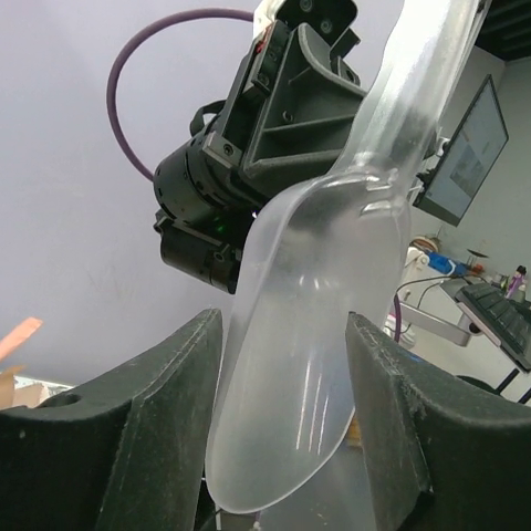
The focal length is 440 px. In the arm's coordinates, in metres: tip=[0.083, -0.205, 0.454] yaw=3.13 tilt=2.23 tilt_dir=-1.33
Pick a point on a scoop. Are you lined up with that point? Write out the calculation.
Scoop: pixel (326, 243)
Where the gripper would land if lowered vertically: (283, 322)
Gap right in the image ~ 0.007 m
Gap up in the image ~ 0.008 m
Image right, in the arm's axes = (cos(yaw), sin(yaw)) = (cos(3.13), sin(3.13)) = (-1.000, 0.012)
Image up, in the arm's axes = (-sin(yaw), cos(yaw)) = (-0.012, -1.000)
Move = gap right * image right + gap up * image up = 0.007 * (-1.000, 0.012) + 0.008 * (-0.012, -1.000) = (-0.007, -0.008) m
New position = tip + move = (0.083, -0.205) + (-0.007, -0.008) = (0.076, -0.213) m
Distance to move = sqrt((-0.007)**2 + (-0.008)**2) = 0.011 m
Lined up (within 0.02 m)? 0.011 < 0.02, so yes
